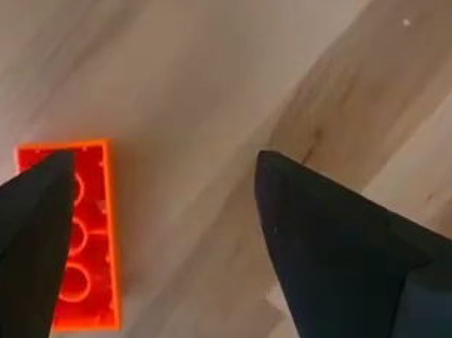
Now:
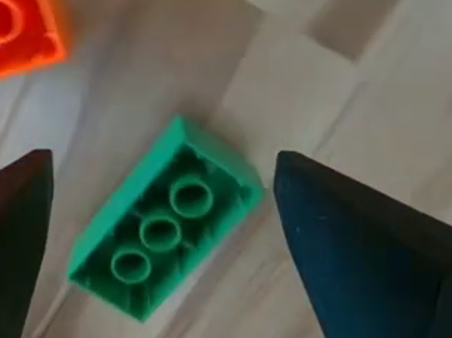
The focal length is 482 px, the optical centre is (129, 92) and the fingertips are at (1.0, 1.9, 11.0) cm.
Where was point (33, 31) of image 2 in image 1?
[98, 298]
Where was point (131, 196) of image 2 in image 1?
out of view
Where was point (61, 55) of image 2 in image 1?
[116, 325]
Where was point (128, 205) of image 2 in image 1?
out of view
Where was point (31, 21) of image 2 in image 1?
[98, 289]
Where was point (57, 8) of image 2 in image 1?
[119, 278]
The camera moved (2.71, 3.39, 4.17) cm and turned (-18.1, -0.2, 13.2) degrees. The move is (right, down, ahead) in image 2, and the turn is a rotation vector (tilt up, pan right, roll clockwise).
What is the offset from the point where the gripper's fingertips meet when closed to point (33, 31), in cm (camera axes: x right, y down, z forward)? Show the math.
In image 1: (98, 298)
Lens distortion: small
Without the rotation = (98, 298) rotated by (18.1, 0.2, -13.2) degrees = (129, 137)
Parallax in y = 137 - 31 = 106 px
Pixels from centre = 137 - 92 = 45 px
Depth = (focal length * move down - pixels from centre * move ahead) / parallax = (482 * 3.39 - 45 * 4.17) / 106 = (1633.98 - 187.65) / 106 = 1446.33 / 106 = 13.6 cm
Right of the camera = (x - centre x) * depth / focal length = (33 - 129) * 13.6 / 482 = -2.7 cm
Down from the camera = (y - centre y) * depth / focal length = (31 - 92) * 13.6 / 482 = -1.7 cm
Offset = (right, down, depth) - fingertips = (-2.7, -1.7, 13.6) - (1.0, 1.9, 11.0) = (-3.7, -3.6, 2.6) cm
Would the fingertips close on that exact spot? no
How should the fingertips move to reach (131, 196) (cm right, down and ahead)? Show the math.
In image 1: out of view, so can't triangulate
Depth ≈ 15.0 cm
Right of the camera = (x - centre x) * depth / focal length = (131 - 129) * 15.0 / 482 = 0.1 cm
Down from the camera = (y - centre y) * depth / focal length = (196 - 92) * 15.0 / 482 = 3.2 cm
Offset = (right, down, depth) - fingertips = (0.1, 3.2, 15.0) - (1.0, 1.9, 11.0) = (-0.9, 1.3, 4.0) cm
Would the fingertips close on that exact spot? no
